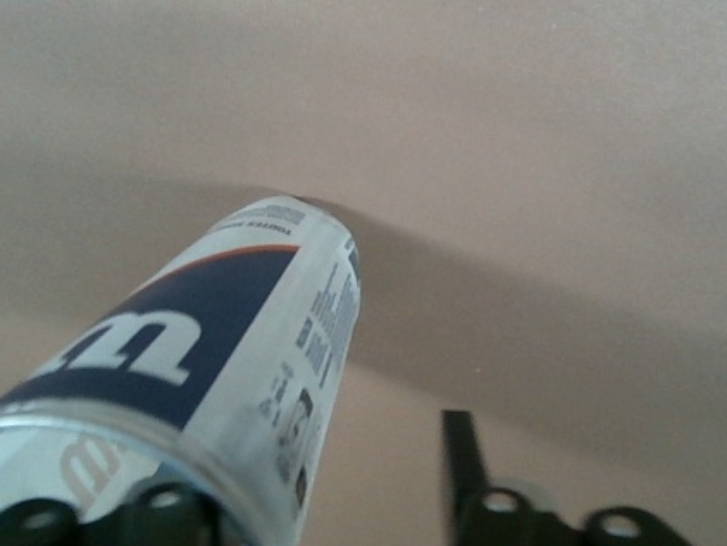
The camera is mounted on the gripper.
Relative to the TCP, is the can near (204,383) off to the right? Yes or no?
no

